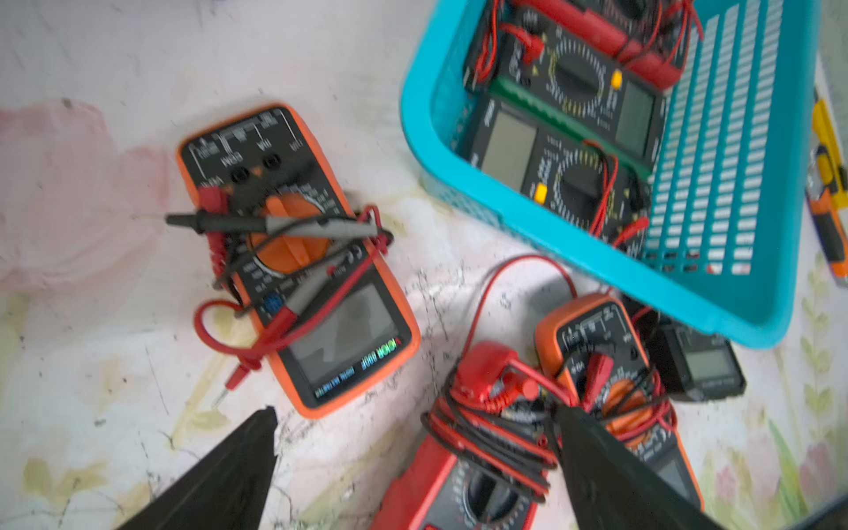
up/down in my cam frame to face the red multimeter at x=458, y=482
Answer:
down
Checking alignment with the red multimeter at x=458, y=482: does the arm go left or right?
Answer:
right
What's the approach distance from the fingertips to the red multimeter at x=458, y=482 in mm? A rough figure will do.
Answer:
34
